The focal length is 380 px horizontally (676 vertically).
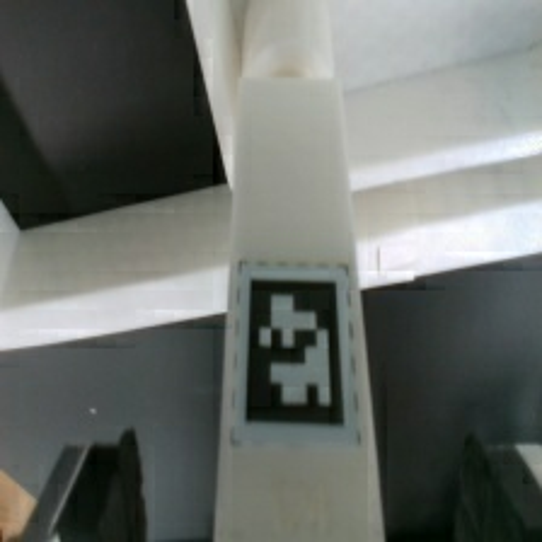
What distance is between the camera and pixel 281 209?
0.10 meters

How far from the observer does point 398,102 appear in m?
0.16

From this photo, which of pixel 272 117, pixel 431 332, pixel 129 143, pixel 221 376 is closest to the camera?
pixel 272 117

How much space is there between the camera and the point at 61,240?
0.651 feet

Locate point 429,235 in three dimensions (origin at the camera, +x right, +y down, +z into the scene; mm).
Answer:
(65, -7, 160)

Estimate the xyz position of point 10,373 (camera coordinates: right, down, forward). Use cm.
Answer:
(-19.6, 4.5, 28.5)

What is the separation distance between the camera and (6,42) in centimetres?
15.6

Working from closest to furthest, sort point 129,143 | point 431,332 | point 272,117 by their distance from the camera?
point 272,117
point 129,143
point 431,332

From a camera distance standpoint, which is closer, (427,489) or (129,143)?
(129,143)

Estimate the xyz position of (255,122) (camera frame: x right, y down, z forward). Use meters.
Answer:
(-0.006, -0.023, 0.107)

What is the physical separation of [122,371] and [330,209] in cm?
22.9

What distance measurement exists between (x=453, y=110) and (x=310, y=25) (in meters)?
0.06

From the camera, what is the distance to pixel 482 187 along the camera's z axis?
0.508 feet

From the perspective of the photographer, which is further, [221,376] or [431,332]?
[221,376]

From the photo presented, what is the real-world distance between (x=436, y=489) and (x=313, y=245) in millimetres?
345

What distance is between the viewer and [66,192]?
19.5cm

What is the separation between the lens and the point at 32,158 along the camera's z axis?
18.5 cm

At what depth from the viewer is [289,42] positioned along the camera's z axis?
12.4 centimetres

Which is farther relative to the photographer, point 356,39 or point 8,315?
point 8,315

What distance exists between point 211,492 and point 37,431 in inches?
6.30

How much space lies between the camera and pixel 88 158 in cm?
18.4

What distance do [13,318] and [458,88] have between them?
21.5cm
